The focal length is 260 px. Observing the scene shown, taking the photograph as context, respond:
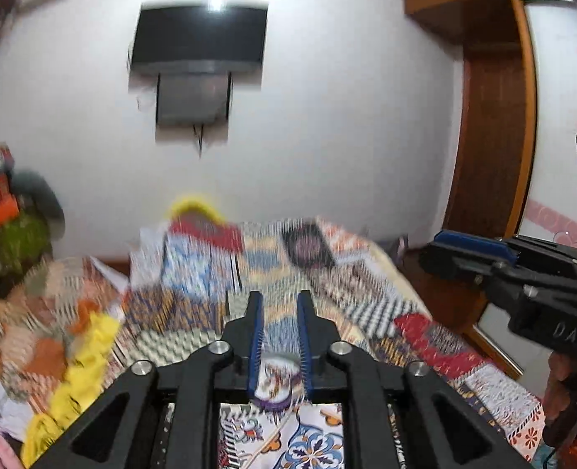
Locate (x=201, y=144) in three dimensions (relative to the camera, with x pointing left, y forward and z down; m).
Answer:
(0.485, 1.312, -0.506)

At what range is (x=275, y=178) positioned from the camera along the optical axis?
152.9cm

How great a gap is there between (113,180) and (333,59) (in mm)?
1533

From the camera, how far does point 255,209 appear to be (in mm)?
1570

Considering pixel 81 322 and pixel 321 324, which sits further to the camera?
pixel 81 322

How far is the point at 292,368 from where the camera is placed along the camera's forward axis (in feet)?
1.179

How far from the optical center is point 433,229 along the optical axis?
2165mm

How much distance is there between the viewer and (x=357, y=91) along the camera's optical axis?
145.1 centimetres

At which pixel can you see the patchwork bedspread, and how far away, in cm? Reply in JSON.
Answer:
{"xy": [323, 445], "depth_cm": 22.6}

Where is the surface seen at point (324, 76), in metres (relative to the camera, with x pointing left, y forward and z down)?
(-0.230, 1.354, -0.975)

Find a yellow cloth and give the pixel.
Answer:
(74, 382)

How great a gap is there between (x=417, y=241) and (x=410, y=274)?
42.0cm

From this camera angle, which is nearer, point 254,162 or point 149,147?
point 149,147

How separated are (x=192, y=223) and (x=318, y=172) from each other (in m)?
1.009

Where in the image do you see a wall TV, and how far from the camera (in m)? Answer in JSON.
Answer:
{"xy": [198, 38], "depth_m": 0.996}

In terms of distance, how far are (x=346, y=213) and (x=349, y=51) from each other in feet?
3.758

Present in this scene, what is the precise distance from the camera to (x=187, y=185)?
1379mm

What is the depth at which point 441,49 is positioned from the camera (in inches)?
57.64

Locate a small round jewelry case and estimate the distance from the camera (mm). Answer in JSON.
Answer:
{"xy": [277, 382], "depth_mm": 333}

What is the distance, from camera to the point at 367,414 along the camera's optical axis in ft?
0.167

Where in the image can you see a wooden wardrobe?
(497,134)

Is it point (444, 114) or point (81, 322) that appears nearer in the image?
point (81, 322)
